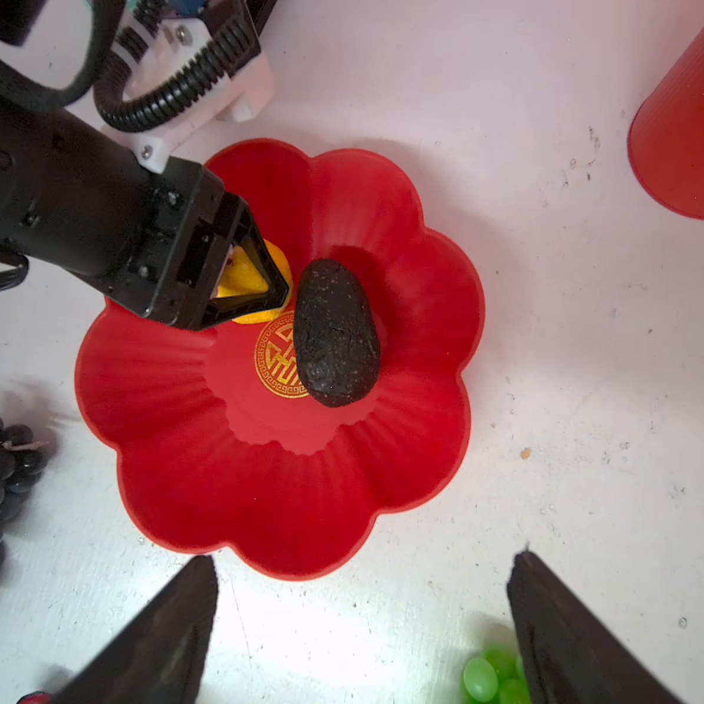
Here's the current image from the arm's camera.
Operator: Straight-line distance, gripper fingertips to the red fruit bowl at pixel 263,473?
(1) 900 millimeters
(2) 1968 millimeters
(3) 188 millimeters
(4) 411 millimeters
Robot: 3
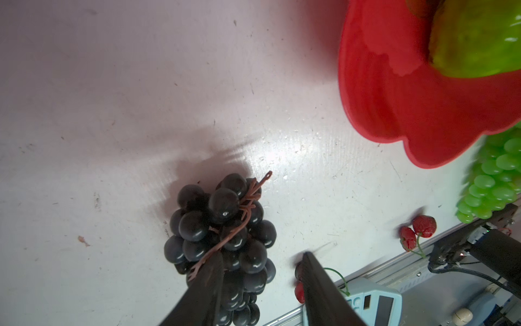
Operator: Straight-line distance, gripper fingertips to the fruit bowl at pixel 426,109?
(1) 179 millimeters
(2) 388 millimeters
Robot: 1
